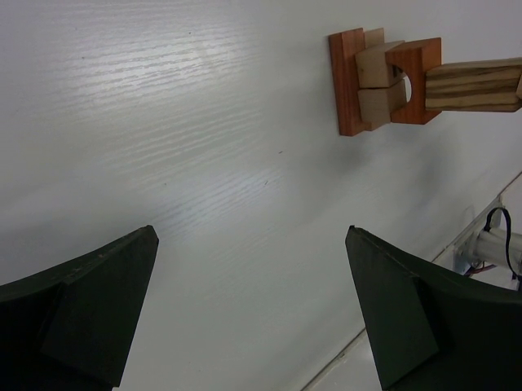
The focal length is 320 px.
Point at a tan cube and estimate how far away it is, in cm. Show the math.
Position in the image: (376, 73)
Endpoints: (378, 44), (384, 87)
Apparent size = sqrt((384 - 378)^2 + (87 - 44)^2) = 43 px
True size ≈ 3.5 cm
Depth = focal length * true size / apparent size = 320 * 3.5 / 43 = 26.0 cm
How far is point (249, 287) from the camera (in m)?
0.278
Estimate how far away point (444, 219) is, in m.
0.497
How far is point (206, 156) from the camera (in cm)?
22.5
